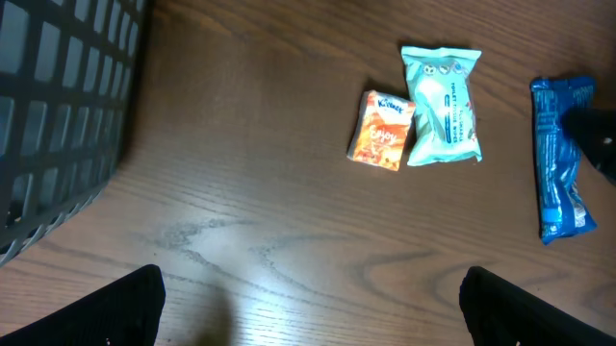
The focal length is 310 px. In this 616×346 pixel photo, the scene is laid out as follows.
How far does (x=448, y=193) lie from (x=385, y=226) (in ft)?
0.278

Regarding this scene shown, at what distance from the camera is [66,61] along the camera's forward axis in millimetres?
157

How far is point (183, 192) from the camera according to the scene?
1.048ft

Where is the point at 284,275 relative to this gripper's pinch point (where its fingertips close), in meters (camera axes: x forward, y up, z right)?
(0.253, -0.080, -0.028)

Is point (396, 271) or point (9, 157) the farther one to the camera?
point (396, 271)

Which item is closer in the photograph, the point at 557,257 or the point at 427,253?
the point at 427,253

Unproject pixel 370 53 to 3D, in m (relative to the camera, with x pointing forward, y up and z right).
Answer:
(0.331, 0.128, 0.063)

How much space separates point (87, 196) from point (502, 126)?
16.68 inches

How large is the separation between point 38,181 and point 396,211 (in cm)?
31.3

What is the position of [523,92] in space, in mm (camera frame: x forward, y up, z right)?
(367, 96, 252)

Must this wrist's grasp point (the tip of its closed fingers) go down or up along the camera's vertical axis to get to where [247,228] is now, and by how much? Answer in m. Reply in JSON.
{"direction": "down", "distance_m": 0.025}

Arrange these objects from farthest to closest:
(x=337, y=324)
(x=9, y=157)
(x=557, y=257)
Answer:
(x=557, y=257)
(x=337, y=324)
(x=9, y=157)

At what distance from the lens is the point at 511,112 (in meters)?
0.368

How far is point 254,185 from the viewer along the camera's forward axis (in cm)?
33.0

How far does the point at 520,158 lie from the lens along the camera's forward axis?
377mm

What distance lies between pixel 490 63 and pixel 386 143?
0.547 feet

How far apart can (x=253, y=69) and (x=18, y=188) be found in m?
0.219

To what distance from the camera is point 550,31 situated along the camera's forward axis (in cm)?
36.2

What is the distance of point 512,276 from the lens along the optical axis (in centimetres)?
39.6

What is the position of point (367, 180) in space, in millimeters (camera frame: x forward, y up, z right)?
(349, -7, 63)

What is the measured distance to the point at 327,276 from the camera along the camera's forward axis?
35.6 centimetres

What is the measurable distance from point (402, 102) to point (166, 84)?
0.233 m

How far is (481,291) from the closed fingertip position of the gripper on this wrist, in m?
0.049

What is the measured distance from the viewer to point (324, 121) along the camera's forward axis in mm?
333

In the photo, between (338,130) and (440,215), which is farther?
(440,215)

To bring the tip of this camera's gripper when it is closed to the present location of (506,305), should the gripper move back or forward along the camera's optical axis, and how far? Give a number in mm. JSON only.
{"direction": "back", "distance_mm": 20}

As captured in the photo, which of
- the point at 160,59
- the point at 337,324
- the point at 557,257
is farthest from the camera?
the point at 557,257
